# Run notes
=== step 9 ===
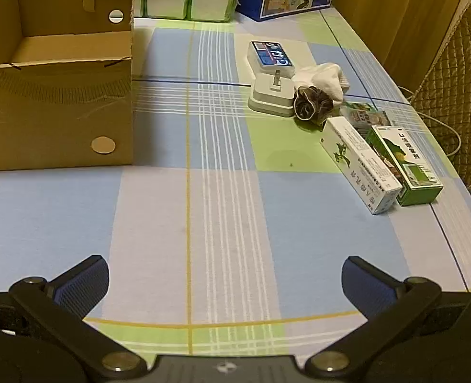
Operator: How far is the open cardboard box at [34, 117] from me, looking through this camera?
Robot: Approx. 28.9 cm.
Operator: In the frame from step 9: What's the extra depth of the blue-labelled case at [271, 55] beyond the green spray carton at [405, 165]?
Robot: Approx. 11.9 cm.
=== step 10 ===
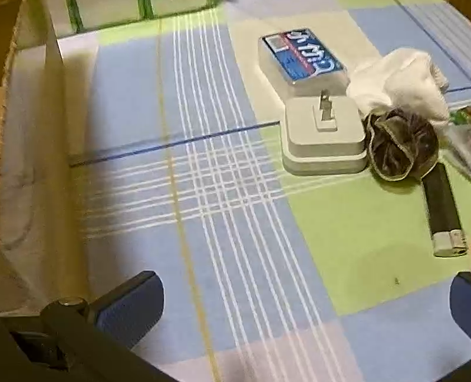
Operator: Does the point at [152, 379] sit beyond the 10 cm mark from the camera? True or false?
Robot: False.
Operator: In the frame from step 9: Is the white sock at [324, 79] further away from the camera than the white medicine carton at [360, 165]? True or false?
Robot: True.
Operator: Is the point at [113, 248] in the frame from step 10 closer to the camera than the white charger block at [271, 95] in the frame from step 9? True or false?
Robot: True.
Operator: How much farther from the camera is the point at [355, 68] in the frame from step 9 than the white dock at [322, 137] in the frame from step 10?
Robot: 30.2 cm.
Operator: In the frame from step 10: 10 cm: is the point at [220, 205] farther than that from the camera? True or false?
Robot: True.
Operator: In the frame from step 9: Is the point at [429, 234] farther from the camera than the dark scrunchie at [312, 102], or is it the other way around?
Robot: The dark scrunchie at [312, 102].
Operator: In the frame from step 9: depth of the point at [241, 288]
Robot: Approx. 29.6 cm.
